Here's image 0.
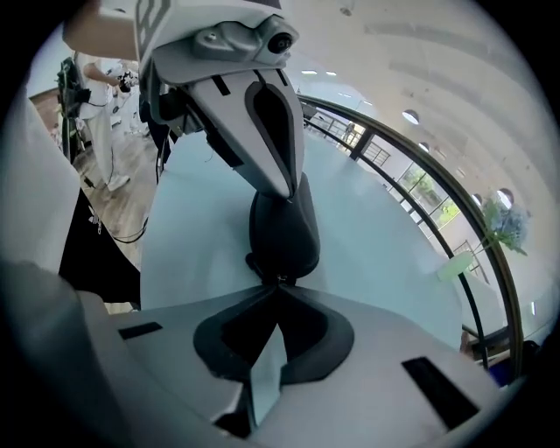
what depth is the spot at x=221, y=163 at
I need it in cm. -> 22.5 centimeters
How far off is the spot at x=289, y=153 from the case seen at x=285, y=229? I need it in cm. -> 6.4 centimeters
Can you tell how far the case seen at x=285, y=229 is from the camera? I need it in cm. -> 11.7 centimeters
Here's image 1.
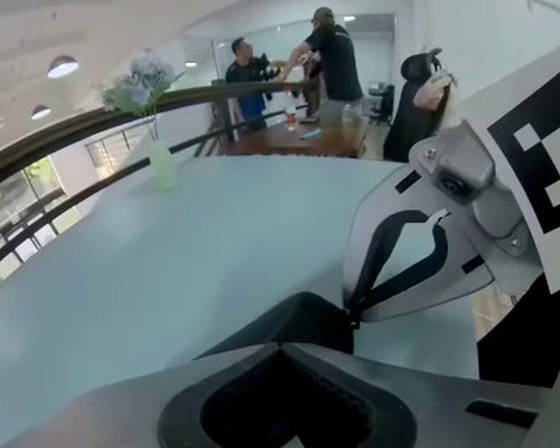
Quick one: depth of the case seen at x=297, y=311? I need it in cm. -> 13.9 centimeters
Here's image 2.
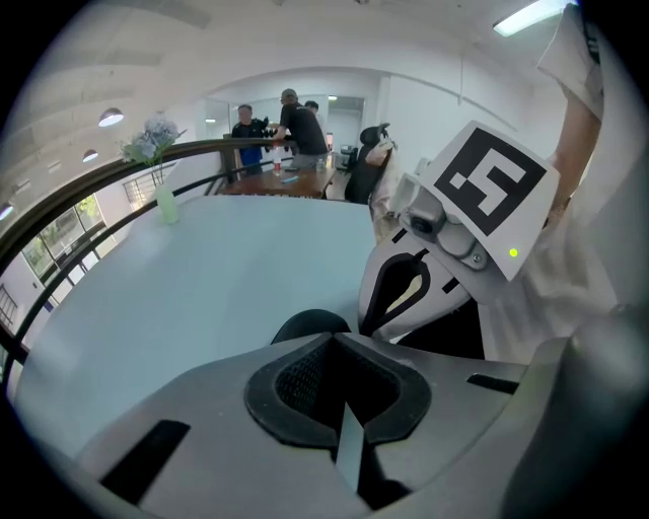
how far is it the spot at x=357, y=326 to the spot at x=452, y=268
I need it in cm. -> 11.9 centimeters
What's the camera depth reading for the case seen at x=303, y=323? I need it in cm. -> 13.1 centimeters
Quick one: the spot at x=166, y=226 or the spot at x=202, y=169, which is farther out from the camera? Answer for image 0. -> The spot at x=202, y=169
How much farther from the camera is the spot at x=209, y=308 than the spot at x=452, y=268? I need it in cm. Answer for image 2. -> 7.1 centimeters
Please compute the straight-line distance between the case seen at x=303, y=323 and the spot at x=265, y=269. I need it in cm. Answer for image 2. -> 13.5 centimeters
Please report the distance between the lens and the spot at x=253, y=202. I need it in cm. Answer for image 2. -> 46.6 centimeters
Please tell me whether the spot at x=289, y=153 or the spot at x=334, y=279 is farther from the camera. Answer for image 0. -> The spot at x=334, y=279
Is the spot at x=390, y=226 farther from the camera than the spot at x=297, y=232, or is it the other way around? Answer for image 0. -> The spot at x=390, y=226
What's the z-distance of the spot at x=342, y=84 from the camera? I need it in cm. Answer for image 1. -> 149.8 centimeters
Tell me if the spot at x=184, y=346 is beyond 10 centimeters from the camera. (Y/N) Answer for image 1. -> Y
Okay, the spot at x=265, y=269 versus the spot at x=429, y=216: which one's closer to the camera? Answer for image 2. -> The spot at x=429, y=216
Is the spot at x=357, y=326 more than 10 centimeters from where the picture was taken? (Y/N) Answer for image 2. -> Y
